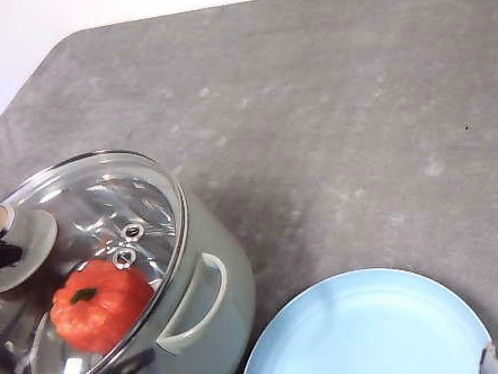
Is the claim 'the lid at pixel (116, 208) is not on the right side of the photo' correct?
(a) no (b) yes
b
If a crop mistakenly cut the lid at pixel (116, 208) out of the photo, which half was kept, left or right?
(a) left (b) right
b
